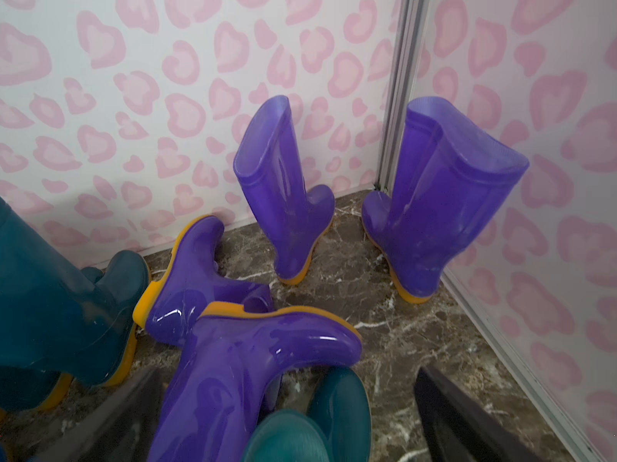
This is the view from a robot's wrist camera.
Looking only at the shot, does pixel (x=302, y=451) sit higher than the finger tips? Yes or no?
No.
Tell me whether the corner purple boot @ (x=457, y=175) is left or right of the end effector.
right
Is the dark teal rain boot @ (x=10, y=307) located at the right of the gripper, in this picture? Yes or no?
No.
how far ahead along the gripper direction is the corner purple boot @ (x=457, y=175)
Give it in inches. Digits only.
7.6
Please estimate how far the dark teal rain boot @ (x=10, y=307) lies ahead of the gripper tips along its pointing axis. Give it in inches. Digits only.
6.1
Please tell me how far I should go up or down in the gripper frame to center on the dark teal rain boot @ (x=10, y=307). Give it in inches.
4.3 down
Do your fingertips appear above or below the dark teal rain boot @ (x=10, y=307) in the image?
Below.
